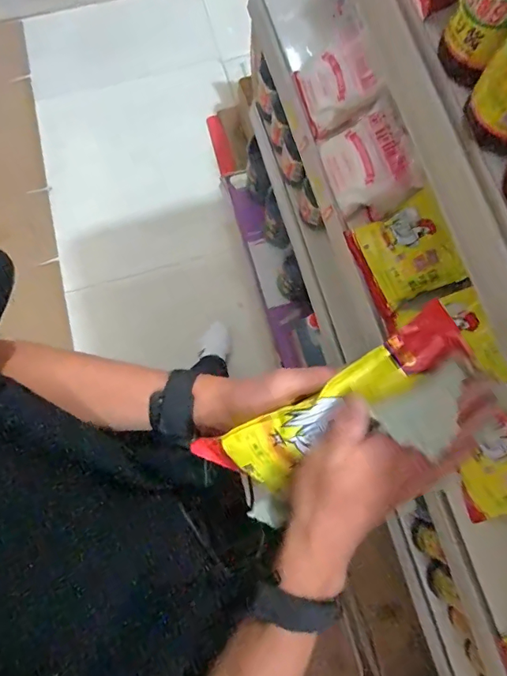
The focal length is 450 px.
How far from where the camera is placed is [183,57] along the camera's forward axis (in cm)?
185.6

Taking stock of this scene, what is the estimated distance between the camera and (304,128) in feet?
2.62

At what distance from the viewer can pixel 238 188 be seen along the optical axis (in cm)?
142.9

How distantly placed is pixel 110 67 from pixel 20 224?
82.0 cm

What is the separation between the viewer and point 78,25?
1781mm

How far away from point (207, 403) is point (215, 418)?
1.3cm

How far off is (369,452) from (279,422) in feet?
0.22

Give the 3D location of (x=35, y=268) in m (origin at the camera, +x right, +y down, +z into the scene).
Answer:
(-0.757, -0.240, 1.568)

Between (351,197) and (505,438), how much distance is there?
1.338 feet

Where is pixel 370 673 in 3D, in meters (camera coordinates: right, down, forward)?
(0.293, 0.838, 1.130)

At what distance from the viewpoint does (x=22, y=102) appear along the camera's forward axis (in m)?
1.87

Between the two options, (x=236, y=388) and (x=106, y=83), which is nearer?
(x=236, y=388)

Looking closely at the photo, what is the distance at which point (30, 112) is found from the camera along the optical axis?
1.90m

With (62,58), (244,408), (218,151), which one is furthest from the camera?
(62,58)

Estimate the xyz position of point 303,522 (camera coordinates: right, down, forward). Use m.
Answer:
(0.035, 0.128, 0.314)

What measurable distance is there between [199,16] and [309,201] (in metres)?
1.33

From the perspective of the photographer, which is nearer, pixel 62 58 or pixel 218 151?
pixel 218 151

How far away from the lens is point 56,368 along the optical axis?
0.38m

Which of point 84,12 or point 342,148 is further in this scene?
point 84,12

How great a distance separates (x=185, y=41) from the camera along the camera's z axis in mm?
1835

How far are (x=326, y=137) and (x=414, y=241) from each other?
24.0 cm

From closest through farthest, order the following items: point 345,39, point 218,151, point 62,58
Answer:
1. point 345,39
2. point 218,151
3. point 62,58

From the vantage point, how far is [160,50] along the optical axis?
1.86 metres
